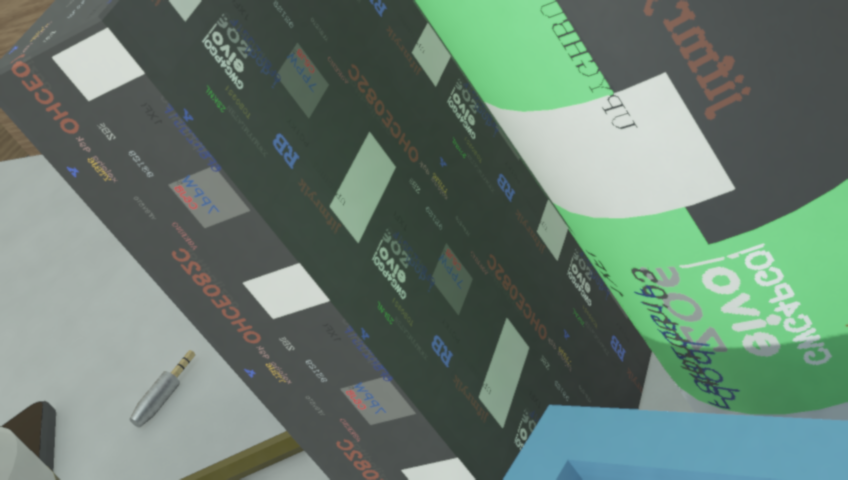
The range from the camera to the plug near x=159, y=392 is 53 cm.
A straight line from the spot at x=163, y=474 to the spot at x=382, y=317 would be 24 cm long.
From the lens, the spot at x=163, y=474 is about 49 cm away.
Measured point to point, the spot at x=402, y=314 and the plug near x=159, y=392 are 27 cm apart.
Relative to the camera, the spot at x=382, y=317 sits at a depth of 28 cm.
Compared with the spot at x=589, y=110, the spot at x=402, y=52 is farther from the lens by 8 cm.
